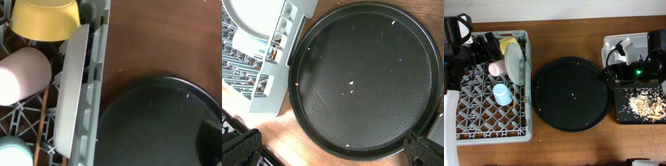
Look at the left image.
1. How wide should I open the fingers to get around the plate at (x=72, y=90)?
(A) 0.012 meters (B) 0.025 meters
B
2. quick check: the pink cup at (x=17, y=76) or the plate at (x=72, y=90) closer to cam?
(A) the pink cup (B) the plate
B
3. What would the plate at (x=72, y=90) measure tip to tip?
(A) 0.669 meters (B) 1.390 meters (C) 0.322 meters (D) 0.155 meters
D
